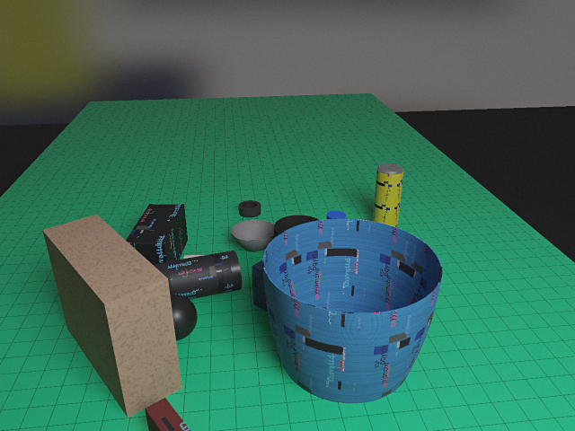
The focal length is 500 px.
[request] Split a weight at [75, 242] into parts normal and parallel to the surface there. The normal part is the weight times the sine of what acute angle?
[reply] 90°
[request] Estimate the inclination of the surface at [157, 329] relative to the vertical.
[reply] 0°
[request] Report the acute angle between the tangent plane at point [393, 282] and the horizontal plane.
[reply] 81°
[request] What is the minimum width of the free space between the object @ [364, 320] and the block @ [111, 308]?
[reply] 4.6 inches
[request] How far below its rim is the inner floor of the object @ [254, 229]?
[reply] 1.4 inches
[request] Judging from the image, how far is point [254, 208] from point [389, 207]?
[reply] 11.4 inches
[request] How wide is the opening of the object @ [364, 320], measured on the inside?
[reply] 8.8 inches
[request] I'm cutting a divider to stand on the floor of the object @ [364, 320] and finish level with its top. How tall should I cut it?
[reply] 6.1 inches
